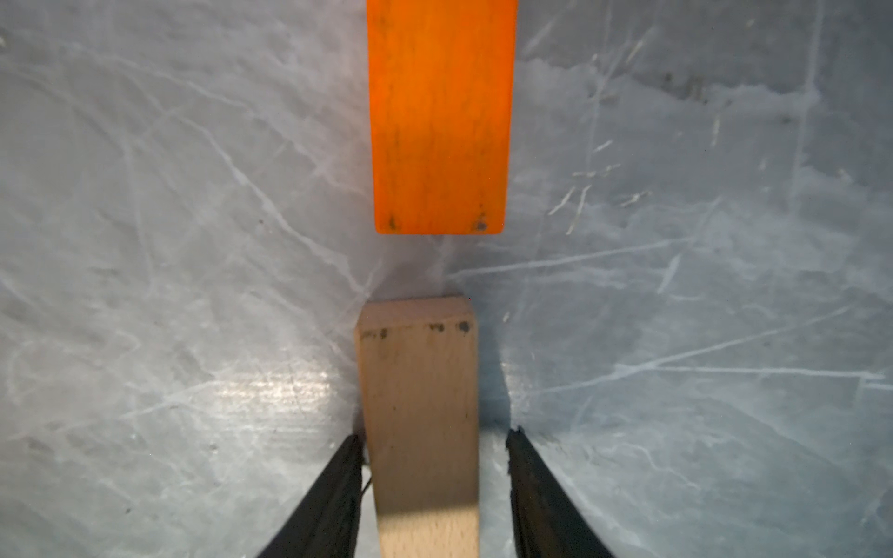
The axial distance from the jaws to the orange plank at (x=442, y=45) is 10 millimeters.
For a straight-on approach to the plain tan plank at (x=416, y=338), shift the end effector 5 millimeters to the left and 43 millimeters up.
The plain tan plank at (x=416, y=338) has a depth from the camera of 73 millimeters.
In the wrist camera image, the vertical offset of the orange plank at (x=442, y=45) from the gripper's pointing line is 98 millimeters up.
